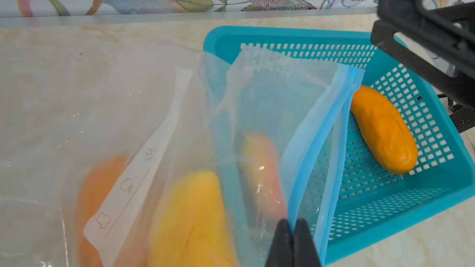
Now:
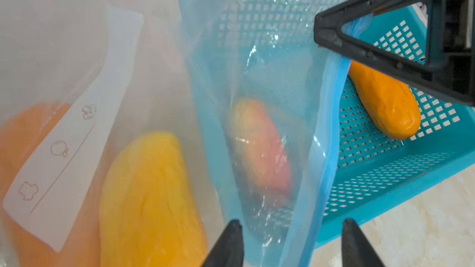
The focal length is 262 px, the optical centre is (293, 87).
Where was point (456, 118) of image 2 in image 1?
[450, 155]
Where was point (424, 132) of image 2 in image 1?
[422, 167]
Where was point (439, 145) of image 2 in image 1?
[434, 181]
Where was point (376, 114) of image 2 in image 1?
[375, 149]
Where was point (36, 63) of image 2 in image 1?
[85, 102]
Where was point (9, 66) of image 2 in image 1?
[64, 104]
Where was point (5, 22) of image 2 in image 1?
[63, 67]
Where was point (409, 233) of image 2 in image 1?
[407, 265]
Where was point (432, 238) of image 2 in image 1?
out of view
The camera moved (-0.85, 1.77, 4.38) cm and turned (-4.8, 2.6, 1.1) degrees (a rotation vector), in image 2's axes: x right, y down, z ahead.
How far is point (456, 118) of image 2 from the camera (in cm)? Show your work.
Match in image 1: (450, 155)
Lens distortion: small
Without the rotation = (450, 155) rotated by (4.8, -2.6, -1.1) degrees = (433, 128)
Shift in x = 433 - 456 = -23 px
Pixels from centre = 433 - 293 = 140 px
Depth = (focal length × move right - pixels from centre × move ahead) / shift = (262 × (-0.85) - 140 × 4.38) / (-23) = (-222.7 - 613.2) / (-23) = -835.9 / (-23) = 36.3 cm
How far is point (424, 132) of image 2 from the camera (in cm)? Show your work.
Match in image 1: (422, 167)
Lens distortion: small
Without the rotation = (422, 167) rotated by (4.8, -2.6, -1.1) degrees = (406, 140)
Shift in x = 406 - 424 = -18 px
Pixels from centre = 406 - 293 = 113 px
Depth = (focal length × move right - pixels from centre × move ahead) / shift = (262 × (-0.85) - 113 × 4.38) / (-18) = (-222.7 - 494.94) / (-18) = -717.64 / (-18) = 39.9 cm
